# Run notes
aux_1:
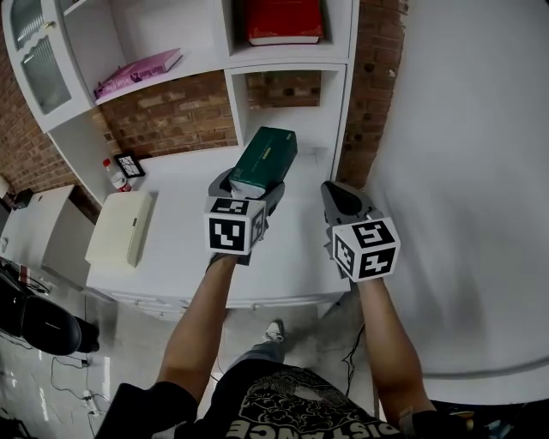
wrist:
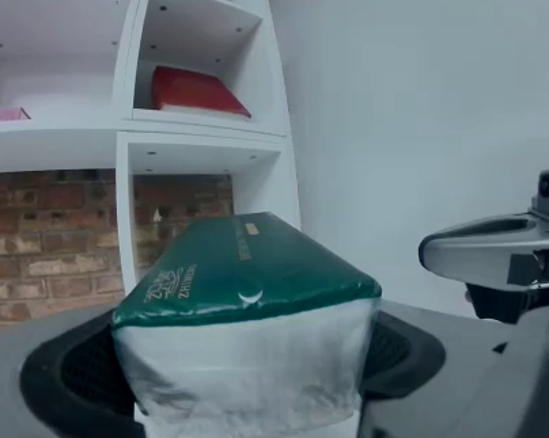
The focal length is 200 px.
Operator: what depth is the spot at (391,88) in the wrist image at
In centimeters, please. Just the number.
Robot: 49
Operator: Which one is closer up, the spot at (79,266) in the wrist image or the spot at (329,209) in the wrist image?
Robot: spot at (79,266) in the wrist image
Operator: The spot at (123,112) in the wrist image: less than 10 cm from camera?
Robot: No.
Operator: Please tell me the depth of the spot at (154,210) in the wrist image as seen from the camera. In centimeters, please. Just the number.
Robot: 50
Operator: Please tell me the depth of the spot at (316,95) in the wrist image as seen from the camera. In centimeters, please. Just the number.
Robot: 69
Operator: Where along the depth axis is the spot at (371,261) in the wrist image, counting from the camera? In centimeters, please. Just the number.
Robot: 63
